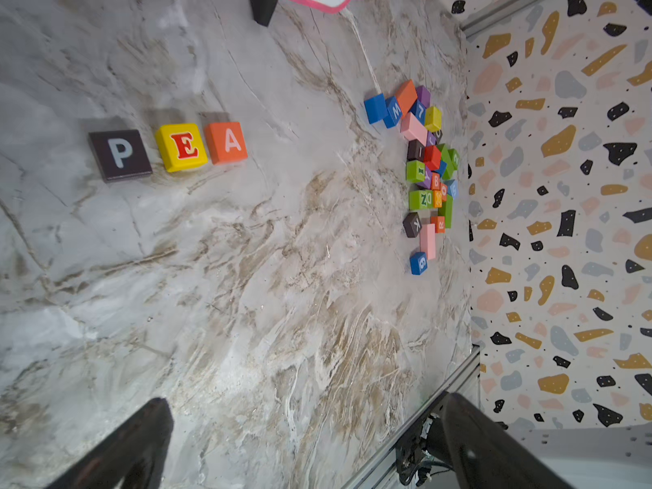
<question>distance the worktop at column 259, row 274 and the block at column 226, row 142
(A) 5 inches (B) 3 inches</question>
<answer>(A)</answer>
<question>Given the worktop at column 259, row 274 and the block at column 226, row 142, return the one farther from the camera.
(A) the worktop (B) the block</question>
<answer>(A)</answer>
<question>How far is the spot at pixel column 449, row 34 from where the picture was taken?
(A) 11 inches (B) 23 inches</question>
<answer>(B)</answer>
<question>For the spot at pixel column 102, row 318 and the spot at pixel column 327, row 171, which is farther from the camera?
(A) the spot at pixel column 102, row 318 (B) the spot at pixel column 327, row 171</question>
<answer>(B)</answer>
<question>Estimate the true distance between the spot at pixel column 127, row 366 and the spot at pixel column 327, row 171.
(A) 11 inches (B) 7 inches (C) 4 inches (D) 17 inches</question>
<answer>(A)</answer>
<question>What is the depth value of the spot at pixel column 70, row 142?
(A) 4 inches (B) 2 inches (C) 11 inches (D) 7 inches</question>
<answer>(D)</answer>
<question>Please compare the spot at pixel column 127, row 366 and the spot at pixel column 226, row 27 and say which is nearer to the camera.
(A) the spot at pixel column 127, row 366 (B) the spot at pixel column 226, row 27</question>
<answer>(A)</answer>
